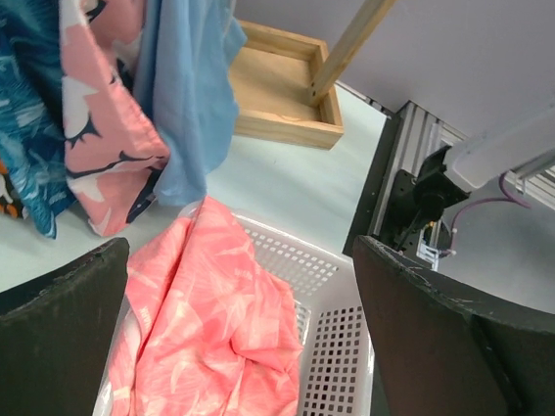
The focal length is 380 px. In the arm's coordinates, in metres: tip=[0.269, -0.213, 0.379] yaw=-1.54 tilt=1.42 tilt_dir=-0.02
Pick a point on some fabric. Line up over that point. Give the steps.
Fabric: pixel (216, 367)
Spot straight below the gripper: (165, 351)
Error right in the picture: about 0.060 m
Error up in the picture: about -0.009 m
Picture right, in the arm's axes = (cos(yaw), sin(yaw)) = (cos(-1.54), sin(-1.54)) = (0.031, -1.000)
Picture up, in the arm's axes = (-sin(yaw), cos(yaw)) = (1.000, 0.031)
Move = error right * picture right + error up * picture up = 0.060 * (0.031, -1.000) + (-0.009) * (1.000, 0.031) = (-0.007, -0.060) m
Target = tip + move = (0.269, -0.213) + (-0.007, -0.060) = (0.262, -0.273) m
Length of the move = sqrt((-0.007)^2 + (-0.060)^2) = 0.060 m
Lined up already (within 0.02 m)? 0.060 >= 0.02, so no
